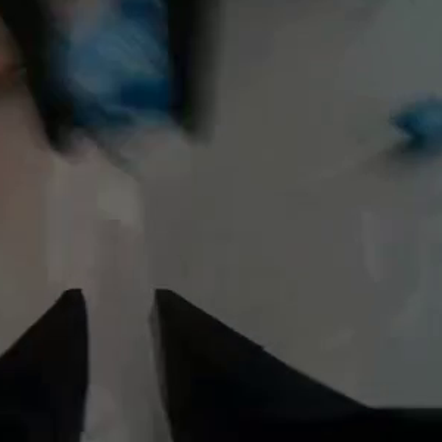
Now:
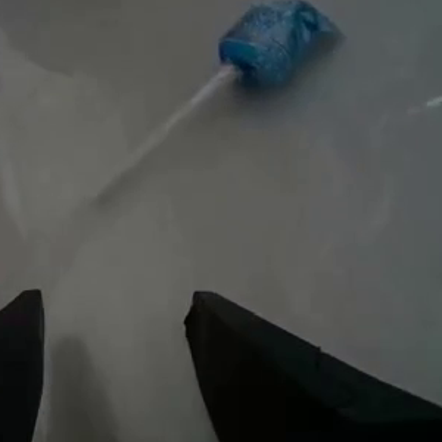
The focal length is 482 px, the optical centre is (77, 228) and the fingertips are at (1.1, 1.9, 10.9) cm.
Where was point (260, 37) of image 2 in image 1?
[430, 121]
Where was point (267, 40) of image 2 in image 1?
[434, 123]
